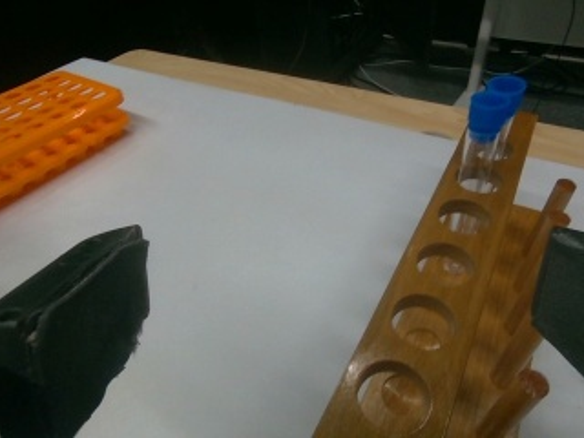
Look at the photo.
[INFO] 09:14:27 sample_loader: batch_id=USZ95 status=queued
Question: Depth to the blue-capped tubes at (486,114), please. Report lengths in centimetres. Digits only.
Answer: 17.0

Question: Estimate how far from the lens the surface at (566,61) is. Report lengths in centimetres. Digits only.
Answer: 176.2

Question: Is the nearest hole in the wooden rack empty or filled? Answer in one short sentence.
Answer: The nearest hole is empty.

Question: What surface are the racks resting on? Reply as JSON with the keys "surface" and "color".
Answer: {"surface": "covered tabletop", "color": "white"}

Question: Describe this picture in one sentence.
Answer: Two dark gripper fingers reach over a white-covered table that holds a wooden rack with clear, blue-capped tubes at its far end and an orange plastic rack to the left.

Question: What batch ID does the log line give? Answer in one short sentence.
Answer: The batch ID is USZ95.

Question: Depth estimate for the surface at (212,42), please. Report lengths in centimetres. Digits only.
Answer: 160.9

Question: Camera-to-surface at (311,198) range, in centimetres? Digits only.
Answer: 32.6

